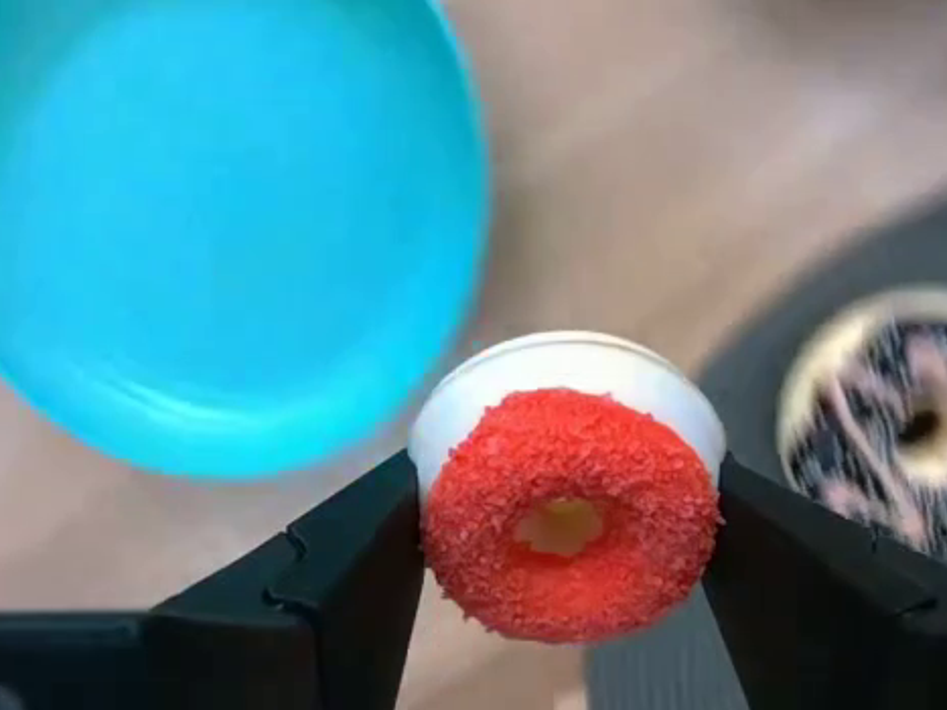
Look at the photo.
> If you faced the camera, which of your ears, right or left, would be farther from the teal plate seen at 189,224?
left
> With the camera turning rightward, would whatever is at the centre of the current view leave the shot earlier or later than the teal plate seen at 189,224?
later
